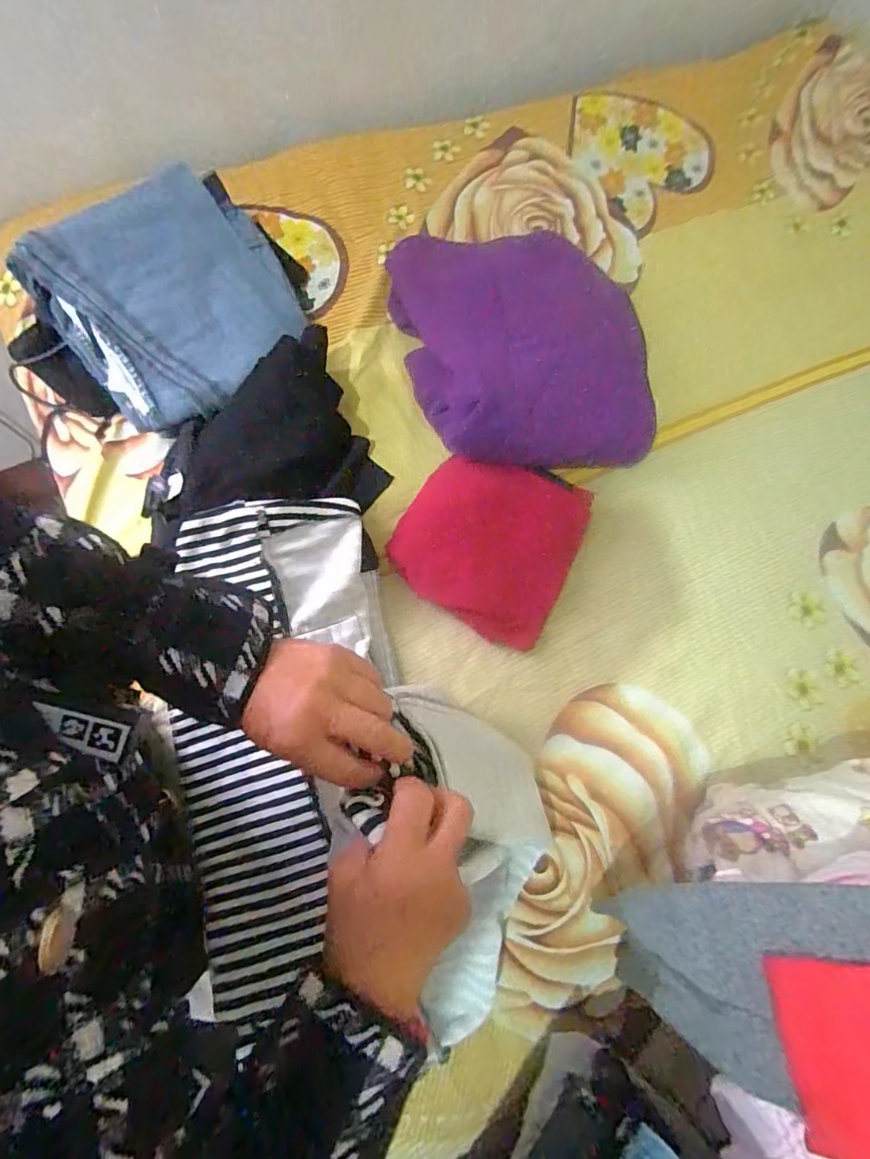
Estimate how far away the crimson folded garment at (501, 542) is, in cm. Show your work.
Endpoints: (554, 477), (479, 636)
True size ≈ 19.6 cm
Apparent size = √((554 − 479)² + (636 − 477)²) = 176 px
Focal length ≈ 510 px
Depth = focal length × true size ÷ apparent size = 510 × 19.6 ÷ 176 = 56.8 cm
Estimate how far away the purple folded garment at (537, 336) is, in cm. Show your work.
Endpoints: (405, 358), (647, 358)
True size ≈ 28.4 cm
Apparent size = 647 − 405 = 242 px
Depth = focal length × true size ÷ apparent size = 510 × 28.4 ÷ 242 = 59.9 cm
